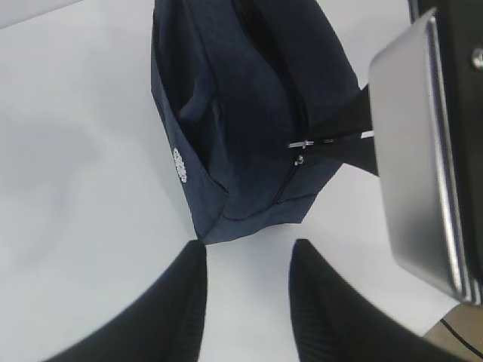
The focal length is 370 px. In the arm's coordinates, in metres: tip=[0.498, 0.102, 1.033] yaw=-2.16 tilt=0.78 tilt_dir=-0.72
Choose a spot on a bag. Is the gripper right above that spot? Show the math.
Bag: at (250, 73)
Spot straight below the gripper: (208, 306)
Error right in the image ≈ 0.013 m
Error up in the image ≈ 0.140 m
Image right, in the arm's axes = (cos(yaw), sin(yaw)) = (cos(-2.16), sin(-2.16)) = (-0.556, -0.831)
Image up, in the arm's axes = (-sin(yaw), cos(yaw)) = (0.831, -0.556)
Move = error right · image right + error up · image up = 0.013 · (-0.556, -0.831) + 0.140 · (0.831, -0.556) = (0.109, -0.089) m
New position = tip + move = (0.498, 0.102) + (0.109, -0.089) = (0.607, 0.013) m
Distance to move = √(0.109² + (-0.089)²) = 0.141 m
Lined up (within 0.02 m)? 0.141 ≥ 0.02, so no
